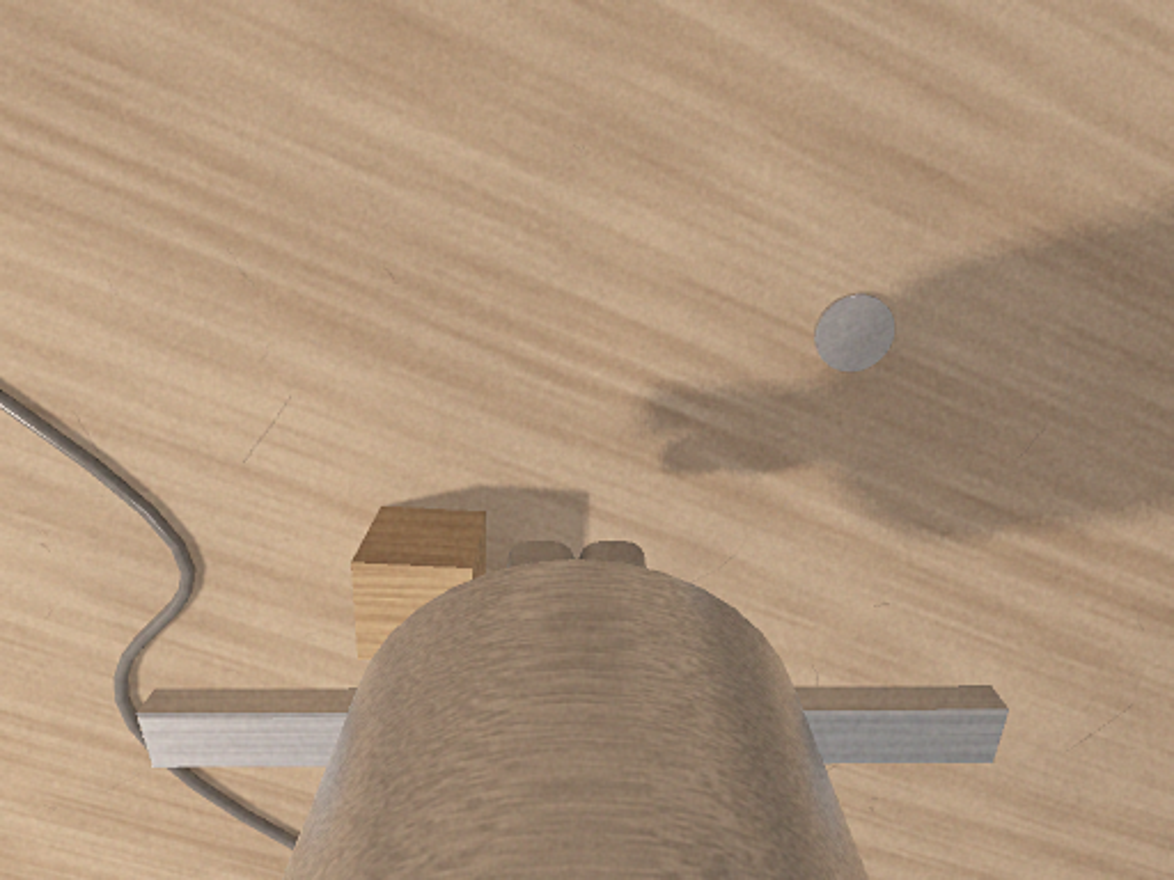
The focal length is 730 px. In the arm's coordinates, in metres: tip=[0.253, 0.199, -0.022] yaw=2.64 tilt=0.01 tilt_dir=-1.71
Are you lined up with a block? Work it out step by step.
Block: at (411, 567)
Going straight down, the gripper lands at: (577, 486)
Error right in the image ≈ -0.037 m
Error up in the image ≈ -0.007 m
Image right, in the arm's axes = (cos(yaw), sin(yaw)) = (cos(2.64), sin(2.64)) = (-0.877, 0.481)
Image up, in the arm's axes = (-sin(yaw), cos(yaw)) = (-0.481, -0.877)
Move = error right × image right + error up × image up = -0.037 × (-0.877, 0.481) + (-0.007) × (-0.481, -0.877) = (0.036, -0.012) m
Goal = tip + move = (0.253, 0.199) + (0.036, -0.012) = (0.289, 0.187) m
Distance to move = √(0.036² + (-0.012)²) = 0.038 m
Lined up (within 0.02 m)? 0.038 ≥ 0.02, so no
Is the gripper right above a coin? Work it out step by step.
Coin: at (854, 333)
Going straight down, the gripper lands at: (577, 486)
Error right in the image ≈ 0.063 m
Error up in the image ≈ 0.040 m
Image right, in the arm's axes = (cos(yaw), sin(yaw)) = (cos(2.64), sin(2.64)) = (-0.877, 0.481)
Image up, in the arm's axes = (-sin(yaw), cos(yaw)) = (-0.481, -0.877)
Move = error right × image right + error up × image up = 0.063 × (-0.877, 0.481) + 0.040 × (-0.481, -0.877) = (-0.074, -0.005) m
Goal = tip + move = (0.253, 0.199) + (-0.074, -0.005) = (0.179, 0.194) m
Distance to move = √((-0.074)² + (-0.005)²) = 0.074 m
Lined up (within 0.02 m)? 0.074 ≥ 0.02, so no
